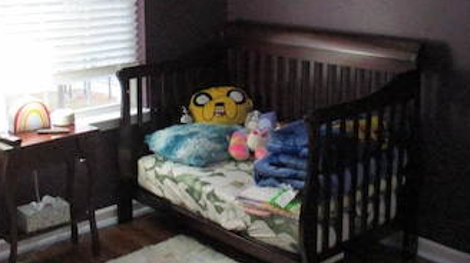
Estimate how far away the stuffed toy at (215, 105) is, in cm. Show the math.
Edges: (186, 106), (253, 108)
True size ≈ 36.5 cm
Size in the image = √((253 − 186)² + (108 − 106)²) = 67 px
Focal length ≈ 670 px
Distance from the camera = focal length × true size ÷ size in the image = 670 × 36.5 ÷ 67 = 365.0 cm
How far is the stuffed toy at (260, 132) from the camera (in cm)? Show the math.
Edges: (260, 111), (256, 160)
True size ≈ 24.2 cm
Size in the image = √((260 − 256)² + (160 − 111)²) = 49 px
Distance from the camera = focal length × true size ÷ size in the image = 670 × 24.2 ÷ 49 = 330.9 cm
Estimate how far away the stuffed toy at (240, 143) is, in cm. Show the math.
Edges: (241, 129), (241, 161)
True size ≈ 15.9 cm
Size in the image = 161 − 129 = 32 px
Distance from the camera = focal length × true size ÷ size in the image = 670 × 15.9 ÷ 32 = 332.9 cm
